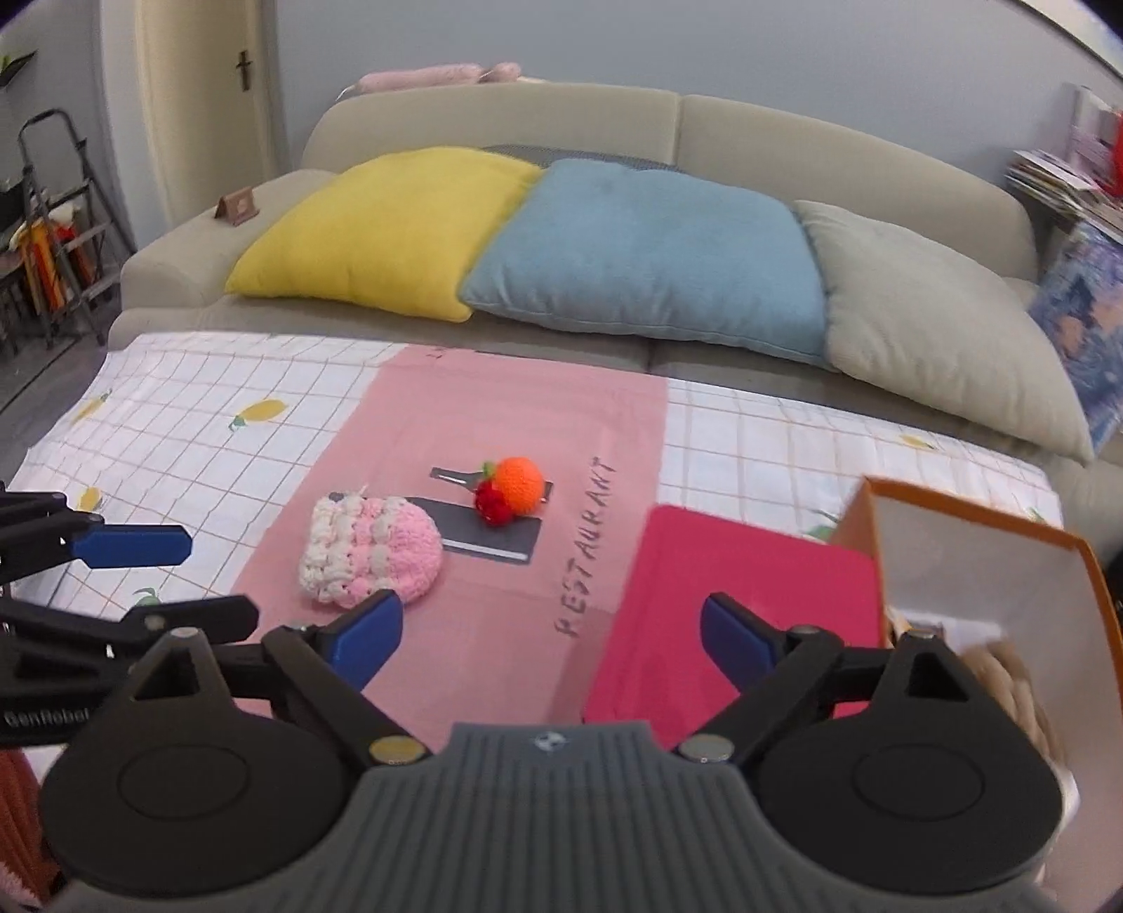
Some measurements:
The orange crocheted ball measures 31 mm across.
